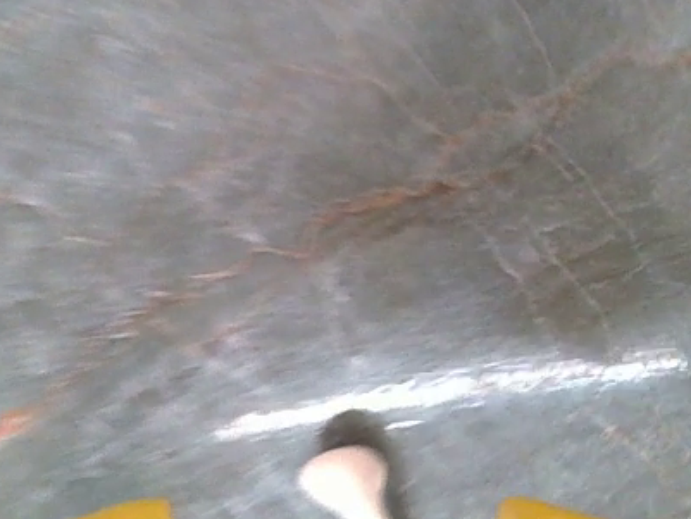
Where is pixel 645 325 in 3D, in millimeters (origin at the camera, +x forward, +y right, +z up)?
(116, 51, -11)

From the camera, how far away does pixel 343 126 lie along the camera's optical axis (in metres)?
0.117

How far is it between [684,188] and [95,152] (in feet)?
0.343

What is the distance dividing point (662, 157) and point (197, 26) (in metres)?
0.080

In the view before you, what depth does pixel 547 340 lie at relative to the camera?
121 millimetres

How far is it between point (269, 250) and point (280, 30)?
39mm

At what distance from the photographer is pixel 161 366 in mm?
141

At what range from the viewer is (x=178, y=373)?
141mm

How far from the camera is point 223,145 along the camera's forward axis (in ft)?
0.403

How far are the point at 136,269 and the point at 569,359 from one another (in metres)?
0.085

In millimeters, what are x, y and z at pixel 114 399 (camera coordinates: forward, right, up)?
(147, -51, -31)

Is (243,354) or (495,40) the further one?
(243,354)

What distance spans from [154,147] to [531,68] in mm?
68

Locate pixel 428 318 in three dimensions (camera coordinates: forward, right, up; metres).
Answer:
(0.124, 0.015, -0.011)

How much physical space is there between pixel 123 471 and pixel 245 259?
0.208 ft

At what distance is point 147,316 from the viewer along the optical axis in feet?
0.454

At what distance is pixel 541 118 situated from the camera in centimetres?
10.9

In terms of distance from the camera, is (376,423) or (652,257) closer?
(652,257)

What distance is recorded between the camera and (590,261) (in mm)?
115

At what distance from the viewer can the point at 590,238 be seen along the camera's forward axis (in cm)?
11.3
